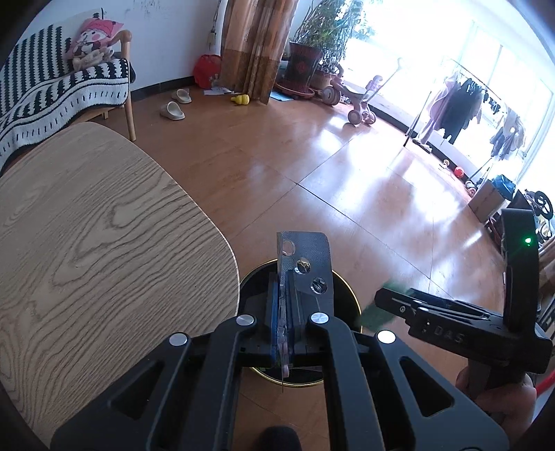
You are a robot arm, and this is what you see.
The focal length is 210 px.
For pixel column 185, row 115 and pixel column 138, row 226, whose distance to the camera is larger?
pixel column 185, row 115
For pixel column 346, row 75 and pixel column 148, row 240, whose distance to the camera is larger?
pixel column 346, row 75
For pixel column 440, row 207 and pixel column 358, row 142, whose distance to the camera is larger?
pixel column 358, row 142
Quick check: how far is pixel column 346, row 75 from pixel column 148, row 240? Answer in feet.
10
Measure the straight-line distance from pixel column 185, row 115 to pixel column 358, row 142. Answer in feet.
4
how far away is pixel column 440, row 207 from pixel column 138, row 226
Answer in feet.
6
